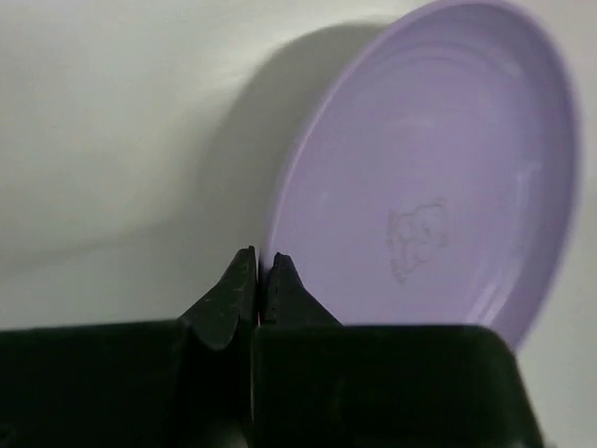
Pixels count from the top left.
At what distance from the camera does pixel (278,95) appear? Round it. 17 centimeters
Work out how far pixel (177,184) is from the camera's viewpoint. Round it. 17 centimeters
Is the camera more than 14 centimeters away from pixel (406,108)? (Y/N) Y
